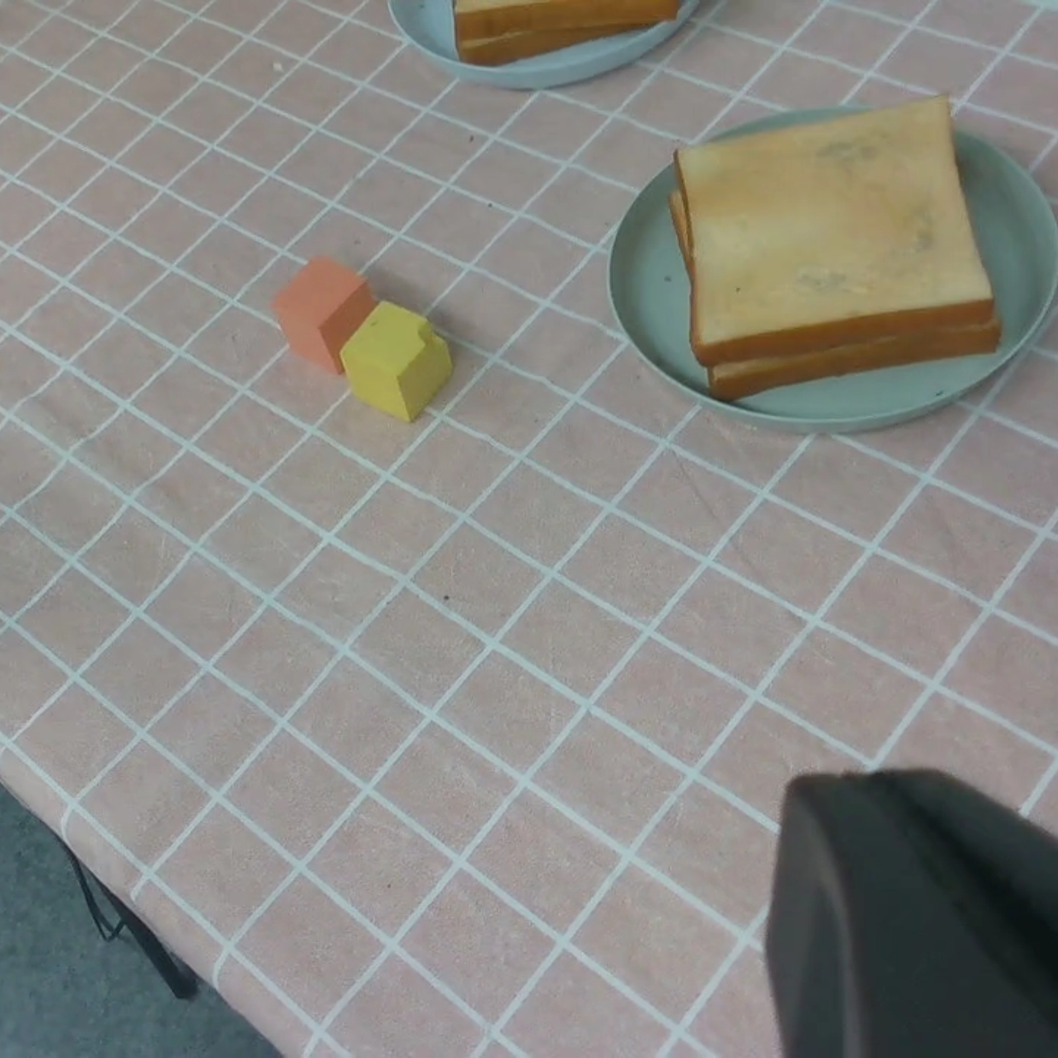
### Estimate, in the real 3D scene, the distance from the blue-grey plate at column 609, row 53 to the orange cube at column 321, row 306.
221 mm.

